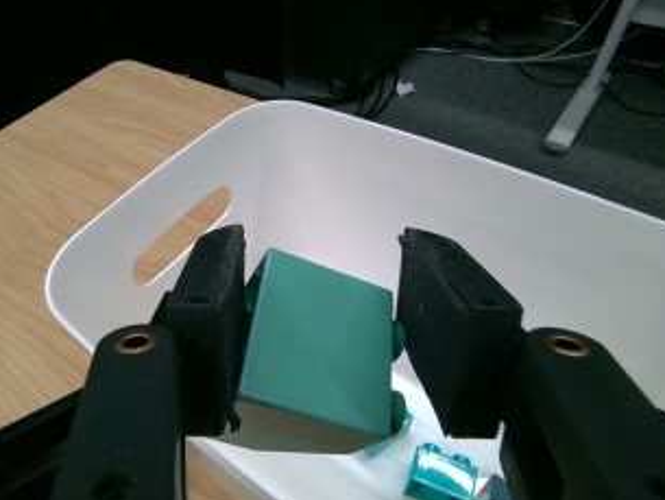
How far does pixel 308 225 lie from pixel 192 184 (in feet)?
0.33

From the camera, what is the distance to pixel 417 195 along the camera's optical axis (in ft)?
0.91

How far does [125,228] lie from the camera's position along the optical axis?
236mm

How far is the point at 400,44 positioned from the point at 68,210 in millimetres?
1640

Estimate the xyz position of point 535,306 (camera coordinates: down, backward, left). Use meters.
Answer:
(0.031, -0.275, -0.112)

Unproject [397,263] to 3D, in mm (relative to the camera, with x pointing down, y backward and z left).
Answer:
(9, -322, -43)

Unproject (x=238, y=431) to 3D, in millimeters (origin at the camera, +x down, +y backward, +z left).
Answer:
(37, -94, 19)

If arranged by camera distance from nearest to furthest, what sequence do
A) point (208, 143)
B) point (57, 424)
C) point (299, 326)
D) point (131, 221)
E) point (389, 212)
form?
point (57, 424)
point (299, 326)
point (131, 221)
point (208, 143)
point (389, 212)

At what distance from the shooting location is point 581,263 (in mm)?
244

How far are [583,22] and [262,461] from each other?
2.17m

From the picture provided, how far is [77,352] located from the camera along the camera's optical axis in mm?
336

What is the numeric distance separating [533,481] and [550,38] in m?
2.32

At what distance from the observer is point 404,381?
32.3 cm

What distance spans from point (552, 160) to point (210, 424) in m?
1.66

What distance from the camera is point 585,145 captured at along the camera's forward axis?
159.4 cm

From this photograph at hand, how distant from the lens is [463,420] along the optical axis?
83mm

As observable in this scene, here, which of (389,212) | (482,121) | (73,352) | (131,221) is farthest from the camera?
(482,121)

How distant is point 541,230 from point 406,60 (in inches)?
74.77

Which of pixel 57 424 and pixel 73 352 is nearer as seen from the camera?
pixel 57 424

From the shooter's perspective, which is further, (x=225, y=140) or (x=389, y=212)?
(x=389, y=212)

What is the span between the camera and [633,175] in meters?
1.50

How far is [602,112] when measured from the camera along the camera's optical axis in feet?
5.61

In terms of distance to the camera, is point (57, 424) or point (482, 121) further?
point (482, 121)
